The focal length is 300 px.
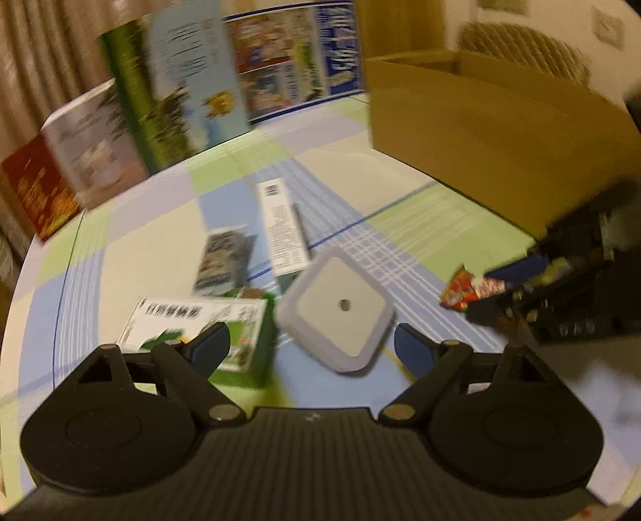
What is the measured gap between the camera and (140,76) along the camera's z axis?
0.346 meters

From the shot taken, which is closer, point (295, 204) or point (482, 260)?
point (482, 260)

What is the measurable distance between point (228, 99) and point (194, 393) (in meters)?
0.512

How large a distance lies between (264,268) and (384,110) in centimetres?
24.3

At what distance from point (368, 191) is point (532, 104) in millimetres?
201

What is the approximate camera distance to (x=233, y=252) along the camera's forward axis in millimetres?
252

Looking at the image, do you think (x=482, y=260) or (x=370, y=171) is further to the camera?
(x=370, y=171)

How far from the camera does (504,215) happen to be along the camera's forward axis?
260 mm

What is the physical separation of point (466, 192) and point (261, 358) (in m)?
0.266

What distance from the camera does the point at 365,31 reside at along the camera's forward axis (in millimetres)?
612

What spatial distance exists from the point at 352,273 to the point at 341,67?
0.541 meters

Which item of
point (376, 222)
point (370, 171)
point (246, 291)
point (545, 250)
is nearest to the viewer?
point (545, 250)

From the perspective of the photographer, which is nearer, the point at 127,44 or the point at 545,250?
the point at 545,250

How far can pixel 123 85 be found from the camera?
1.110 feet

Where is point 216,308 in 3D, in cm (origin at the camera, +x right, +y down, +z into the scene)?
(-6.9, 3.8, 20.3)

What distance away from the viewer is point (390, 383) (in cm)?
17.5

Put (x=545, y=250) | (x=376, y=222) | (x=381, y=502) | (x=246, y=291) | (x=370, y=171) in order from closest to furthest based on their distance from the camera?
1. (x=381, y=502)
2. (x=545, y=250)
3. (x=246, y=291)
4. (x=376, y=222)
5. (x=370, y=171)

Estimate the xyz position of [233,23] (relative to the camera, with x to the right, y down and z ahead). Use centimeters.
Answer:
(-14.2, -41.3, 40.2)

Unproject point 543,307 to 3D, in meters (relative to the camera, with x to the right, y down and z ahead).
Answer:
(0.118, 0.027, 0.118)

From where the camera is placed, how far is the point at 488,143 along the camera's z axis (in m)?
0.233

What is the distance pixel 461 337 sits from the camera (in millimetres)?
188

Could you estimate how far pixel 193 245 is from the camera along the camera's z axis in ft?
0.999

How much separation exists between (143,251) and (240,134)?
0.986ft
